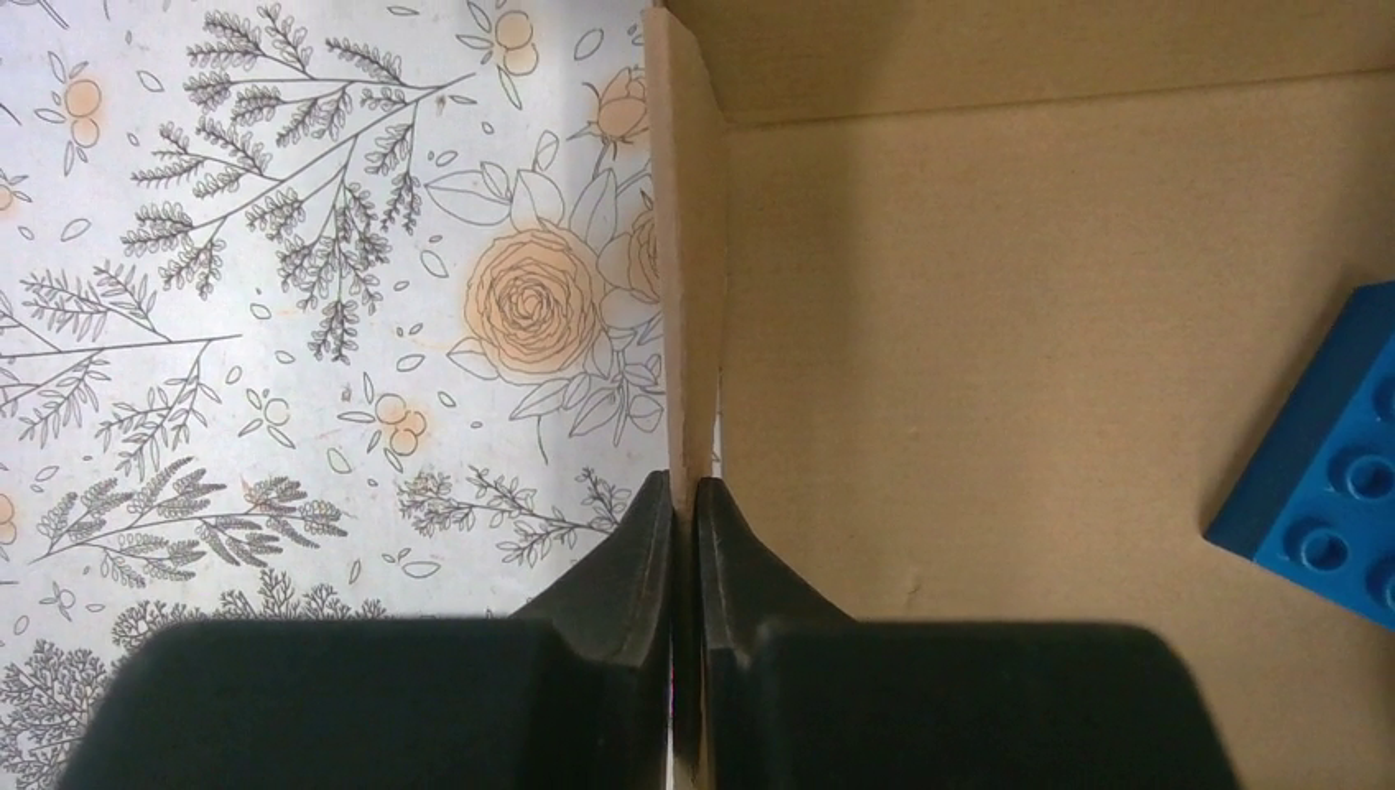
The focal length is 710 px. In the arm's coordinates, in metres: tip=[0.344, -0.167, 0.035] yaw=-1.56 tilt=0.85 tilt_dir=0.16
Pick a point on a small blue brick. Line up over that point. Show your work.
Small blue brick: pixel (1305, 519)
Going straight down, the gripper lands at: (713, 472)
Error right in the picture ≈ 0.126 m
Error up in the picture ≈ -0.004 m
Picture right, in the arm's axes = (cos(yaw), sin(yaw)) = (cos(-1.56), sin(-1.56)) = (0.011, -1.000)
Picture up, in the arm's axes = (-sin(yaw), cos(yaw)) = (1.000, 0.011)
Move = error right × picture right + error up × picture up = 0.126 × (0.011, -1.000) + (-0.004) × (1.000, 0.011) = (-0.003, -0.126) m
Goal = tip + move = (0.344, -0.167) + (-0.003, -0.126) = (0.341, -0.293) m
Distance to move = √((-0.003)² + (-0.126)²) = 0.126 m
Lined up already (within 0.02 m)? 0.126 ≥ 0.02, so no
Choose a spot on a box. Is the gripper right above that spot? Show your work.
Box: pixel (1043, 223)
Going straight down, the gripper lands at: (713, 472)
Error right in the picture ≈ 0.077 m
Error up in the picture ≈ 0.060 m
Picture right, in the arm's axes = (cos(yaw), sin(yaw)) = (cos(-1.56), sin(-1.56)) = (0.011, -1.000)
Picture up, in the arm's axes = (-sin(yaw), cos(yaw)) = (1.000, 0.011)
Move = error right × picture right + error up × picture up = 0.077 × (0.011, -1.000) + 0.060 × (1.000, 0.011) = (0.061, -0.076) m
Goal = tip + move = (0.344, -0.167) + (0.061, -0.076) = (0.405, -0.243) m
Distance to move = √(0.061² + (-0.076)²) = 0.097 m
Lined up (within 0.02 m)? 0.097 ≥ 0.02, so no
